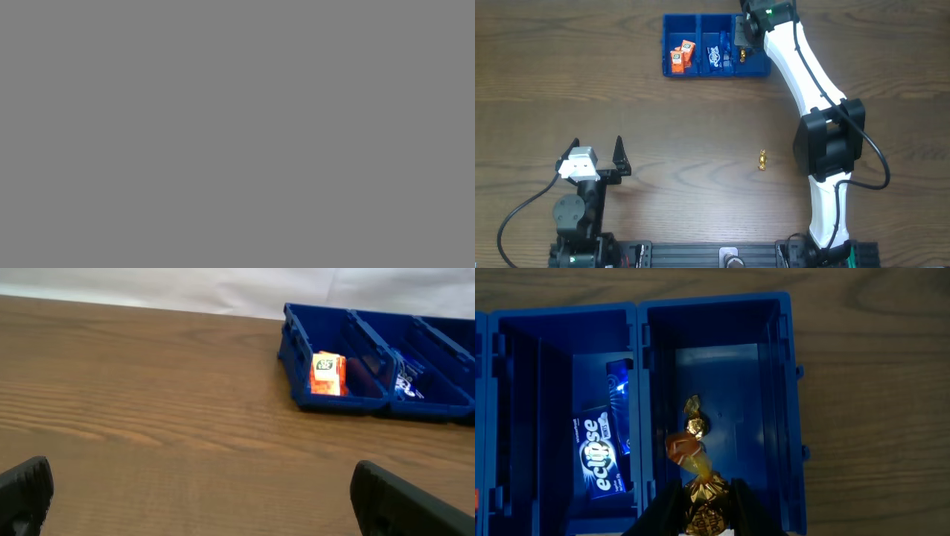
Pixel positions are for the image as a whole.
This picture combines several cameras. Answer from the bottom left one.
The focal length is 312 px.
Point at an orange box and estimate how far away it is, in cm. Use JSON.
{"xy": [328, 372], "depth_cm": 37.7}
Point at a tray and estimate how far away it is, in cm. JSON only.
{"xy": [298, 372], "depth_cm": 38.6}
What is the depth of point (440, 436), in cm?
36.0
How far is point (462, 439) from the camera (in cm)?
35.9
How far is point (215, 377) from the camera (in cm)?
43.2
